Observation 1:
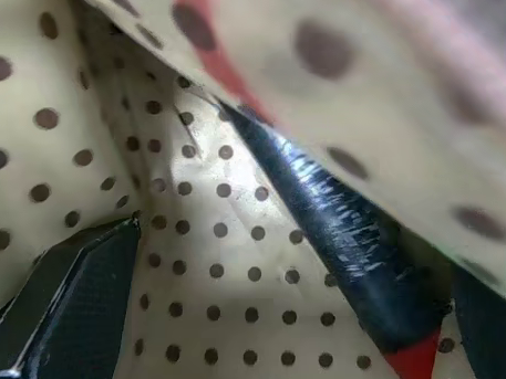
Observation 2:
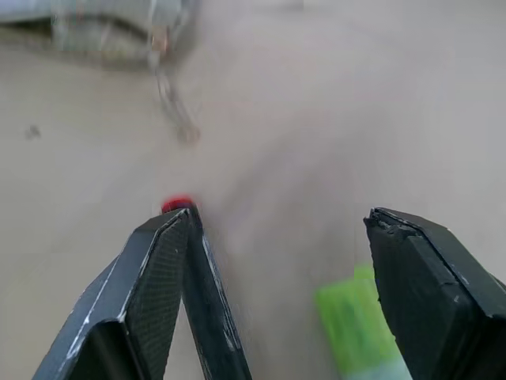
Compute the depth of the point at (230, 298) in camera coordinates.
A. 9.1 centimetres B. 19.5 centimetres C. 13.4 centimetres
C.
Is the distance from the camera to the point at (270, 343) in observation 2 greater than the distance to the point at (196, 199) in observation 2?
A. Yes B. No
B.
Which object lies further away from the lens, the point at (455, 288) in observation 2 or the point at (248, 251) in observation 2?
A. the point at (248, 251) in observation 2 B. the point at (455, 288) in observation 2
A.
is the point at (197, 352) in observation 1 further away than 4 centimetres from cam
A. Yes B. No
A.
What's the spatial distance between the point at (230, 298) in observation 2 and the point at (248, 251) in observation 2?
2.2 centimetres
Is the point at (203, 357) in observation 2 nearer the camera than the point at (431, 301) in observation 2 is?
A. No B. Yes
A.
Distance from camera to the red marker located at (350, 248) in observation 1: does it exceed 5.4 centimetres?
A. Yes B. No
A.
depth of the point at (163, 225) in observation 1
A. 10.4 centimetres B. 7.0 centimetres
A.
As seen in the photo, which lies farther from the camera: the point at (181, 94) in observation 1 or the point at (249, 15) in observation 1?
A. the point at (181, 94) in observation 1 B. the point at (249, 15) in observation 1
A.
